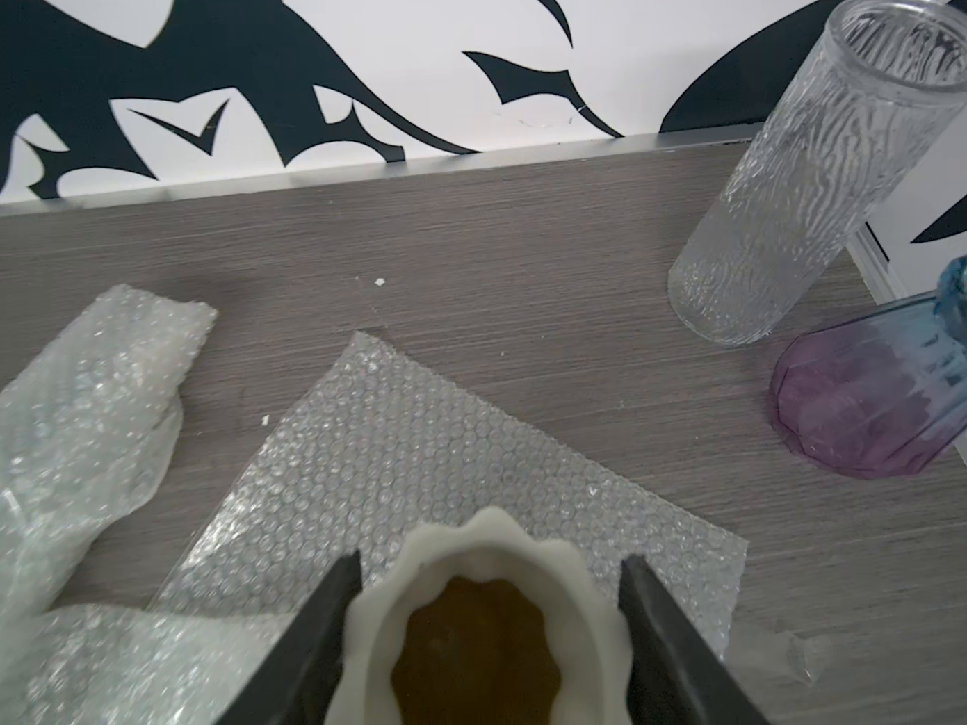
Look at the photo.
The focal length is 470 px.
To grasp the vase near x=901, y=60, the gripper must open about 67 millimetres.
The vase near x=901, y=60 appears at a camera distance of 214 millimetres.
